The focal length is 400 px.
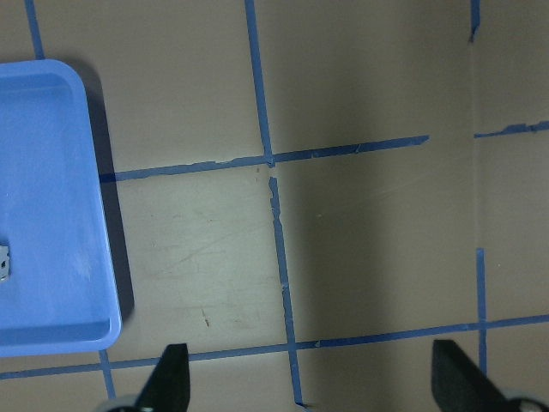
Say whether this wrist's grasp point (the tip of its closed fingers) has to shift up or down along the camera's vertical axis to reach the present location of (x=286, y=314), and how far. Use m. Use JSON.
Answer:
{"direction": "down", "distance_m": 0.076}

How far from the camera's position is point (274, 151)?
46.1 centimetres

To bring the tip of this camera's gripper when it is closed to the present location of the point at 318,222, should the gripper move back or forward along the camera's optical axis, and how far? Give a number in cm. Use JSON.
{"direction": "forward", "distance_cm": 31.6}

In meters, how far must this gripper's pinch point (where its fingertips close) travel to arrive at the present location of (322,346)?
0.369

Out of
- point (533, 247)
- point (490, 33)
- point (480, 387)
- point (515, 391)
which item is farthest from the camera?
point (515, 391)

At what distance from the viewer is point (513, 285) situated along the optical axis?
49.0 cm

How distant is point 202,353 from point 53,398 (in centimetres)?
21.0

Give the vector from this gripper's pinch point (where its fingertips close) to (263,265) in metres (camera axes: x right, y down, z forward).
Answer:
(-0.028, 0.014, 0.327)

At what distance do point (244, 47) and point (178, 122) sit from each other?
112 mm

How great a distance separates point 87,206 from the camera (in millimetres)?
472

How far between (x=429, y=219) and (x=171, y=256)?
314mm

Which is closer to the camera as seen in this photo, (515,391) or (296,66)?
(296,66)

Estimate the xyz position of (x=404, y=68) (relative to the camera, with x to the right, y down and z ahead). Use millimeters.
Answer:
(142, -155, 444)

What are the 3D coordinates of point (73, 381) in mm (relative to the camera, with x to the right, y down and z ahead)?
(-265, 227, 517)

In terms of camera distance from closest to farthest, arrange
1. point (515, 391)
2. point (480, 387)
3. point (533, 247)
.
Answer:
1. point (480, 387)
2. point (533, 247)
3. point (515, 391)

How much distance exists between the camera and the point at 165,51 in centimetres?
44.1

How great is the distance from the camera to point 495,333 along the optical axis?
50.2 cm

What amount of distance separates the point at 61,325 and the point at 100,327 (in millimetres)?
56

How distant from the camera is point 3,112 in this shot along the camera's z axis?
1.485 ft

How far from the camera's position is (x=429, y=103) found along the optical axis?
1.477 feet

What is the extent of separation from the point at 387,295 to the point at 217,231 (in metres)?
0.224

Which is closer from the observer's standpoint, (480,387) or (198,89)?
(480,387)

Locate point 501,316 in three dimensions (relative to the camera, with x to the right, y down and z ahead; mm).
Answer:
(281, 136, 498)

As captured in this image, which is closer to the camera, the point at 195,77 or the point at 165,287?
the point at 195,77

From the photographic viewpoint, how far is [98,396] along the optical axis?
1.709 feet

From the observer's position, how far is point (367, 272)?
0.488 metres

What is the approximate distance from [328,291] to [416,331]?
124 millimetres
